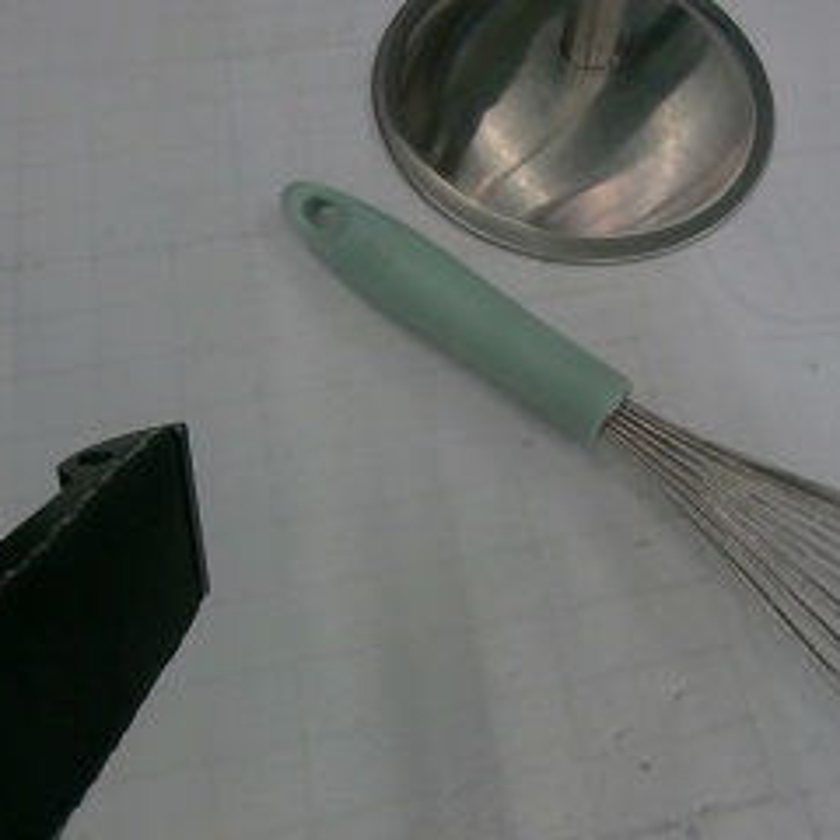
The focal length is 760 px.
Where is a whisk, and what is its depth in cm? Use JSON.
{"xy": [820, 551], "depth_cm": 22.4}
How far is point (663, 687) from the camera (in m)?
0.210
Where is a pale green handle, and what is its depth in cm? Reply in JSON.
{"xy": [390, 264], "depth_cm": 22.8}
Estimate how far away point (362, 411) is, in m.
0.231
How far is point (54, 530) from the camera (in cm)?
6.6
